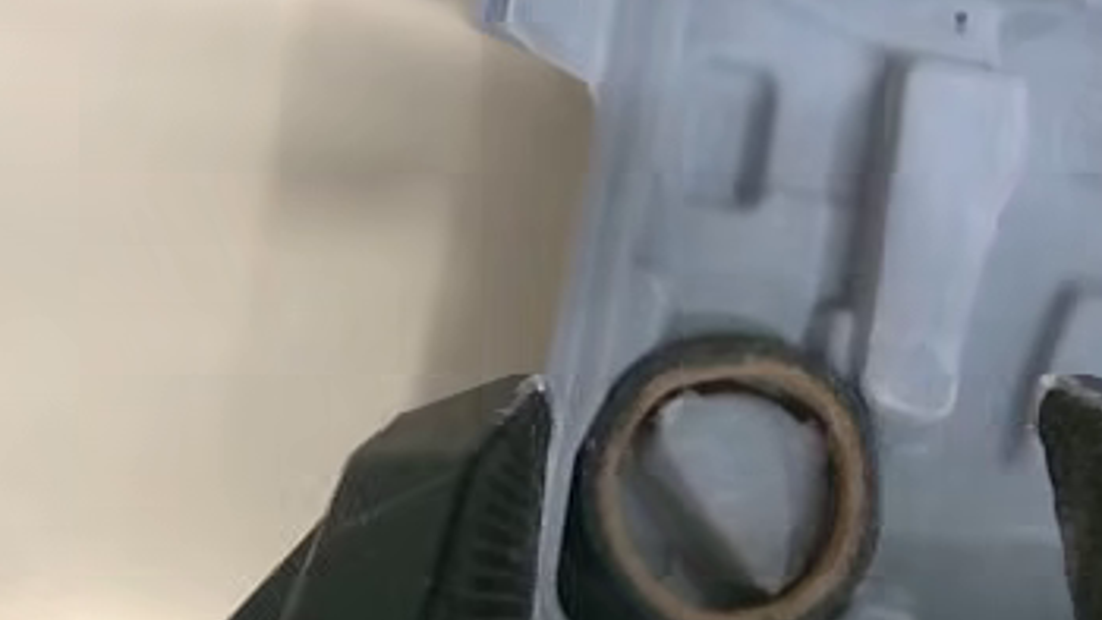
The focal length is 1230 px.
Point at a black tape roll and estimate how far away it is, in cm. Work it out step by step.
Position in the image: (615, 593)
Opposite edges: (574, 477), (875, 523)
Size in pixels = sqrt((875 - 574)^2 + (523 - 477)^2) = 304 px
Physical size ≈ 4.3 cm
Distance from the camera = focal length * physical size / size in pixels = 1230 * 4.3 / 304 = 17.4 cm
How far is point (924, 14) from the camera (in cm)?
19.0
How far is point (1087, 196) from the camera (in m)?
0.192
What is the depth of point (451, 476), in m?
0.076
